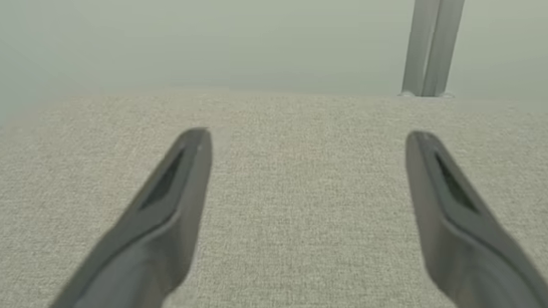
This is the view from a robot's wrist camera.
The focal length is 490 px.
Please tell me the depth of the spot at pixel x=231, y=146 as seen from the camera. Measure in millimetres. Its depth is about 407 mm.
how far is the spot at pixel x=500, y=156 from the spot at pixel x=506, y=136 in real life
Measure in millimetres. Straight line: 39 mm.
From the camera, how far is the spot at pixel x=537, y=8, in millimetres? About 749 mm.
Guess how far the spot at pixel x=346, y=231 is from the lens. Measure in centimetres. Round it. The depth is 32 cm.
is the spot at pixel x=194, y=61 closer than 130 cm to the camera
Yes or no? yes
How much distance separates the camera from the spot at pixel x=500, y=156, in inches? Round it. Somewhere near 16 in.
